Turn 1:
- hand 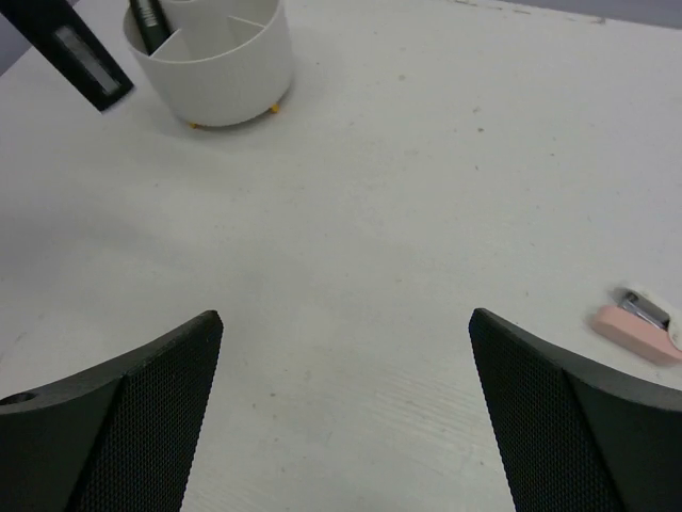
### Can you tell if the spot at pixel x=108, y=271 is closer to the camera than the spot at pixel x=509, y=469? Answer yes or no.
no

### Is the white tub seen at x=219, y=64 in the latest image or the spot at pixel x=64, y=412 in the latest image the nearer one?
the spot at pixel x=64, y=412 in the latest image

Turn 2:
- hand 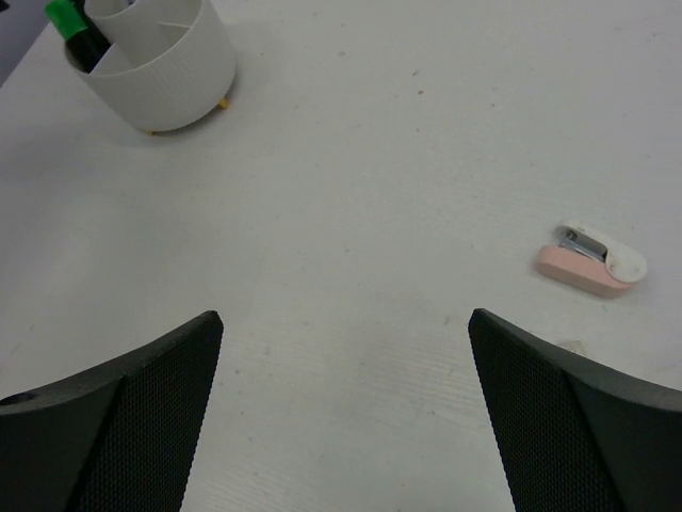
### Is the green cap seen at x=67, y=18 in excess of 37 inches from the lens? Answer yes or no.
no

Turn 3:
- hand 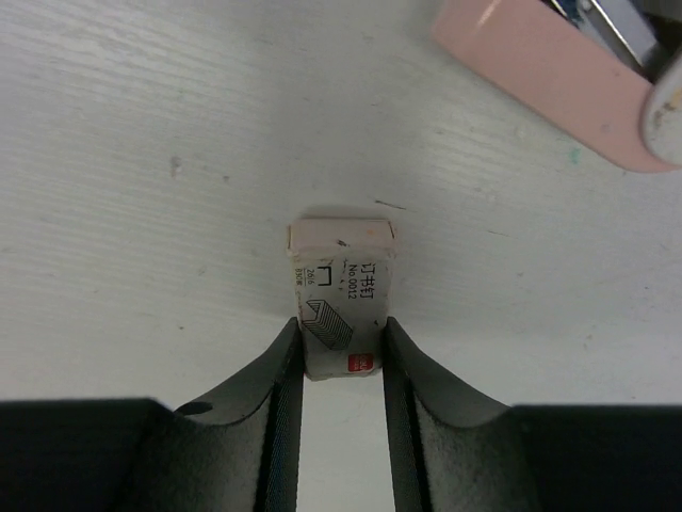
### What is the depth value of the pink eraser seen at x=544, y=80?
3.2 inches

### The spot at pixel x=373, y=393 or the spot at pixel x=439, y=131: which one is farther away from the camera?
the spot at pixel x=373, y=393

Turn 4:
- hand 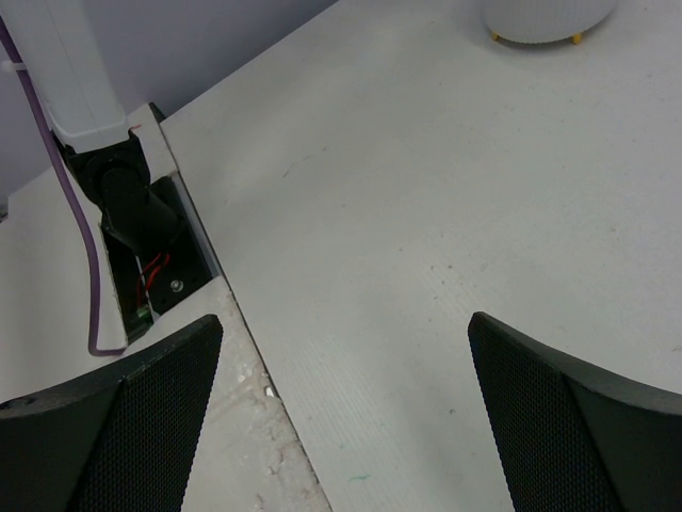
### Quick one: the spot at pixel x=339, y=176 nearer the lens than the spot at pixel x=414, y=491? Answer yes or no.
no

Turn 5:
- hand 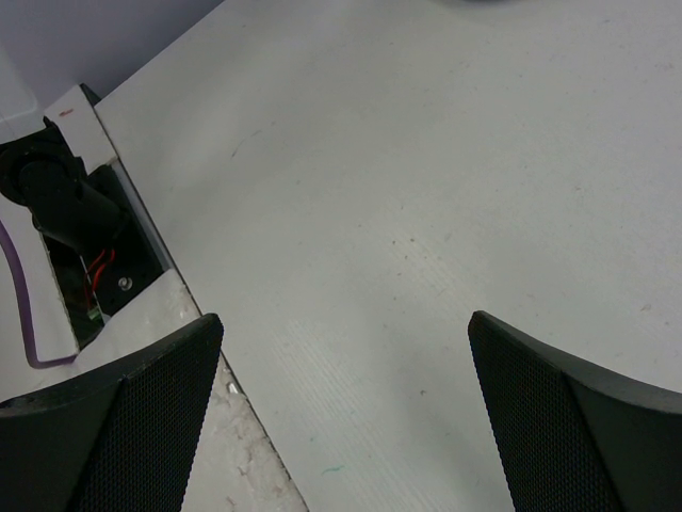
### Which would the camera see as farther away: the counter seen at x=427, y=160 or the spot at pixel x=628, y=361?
the counter seen at x=427, y=160

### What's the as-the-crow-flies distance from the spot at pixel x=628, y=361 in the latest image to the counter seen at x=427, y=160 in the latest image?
8.6 inches

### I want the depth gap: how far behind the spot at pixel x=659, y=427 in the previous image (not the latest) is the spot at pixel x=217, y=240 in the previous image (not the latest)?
16.5 inches

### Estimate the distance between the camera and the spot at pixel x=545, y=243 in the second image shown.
12.9 inches

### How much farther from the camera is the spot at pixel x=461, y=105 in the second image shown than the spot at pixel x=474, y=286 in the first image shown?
2.3 inches

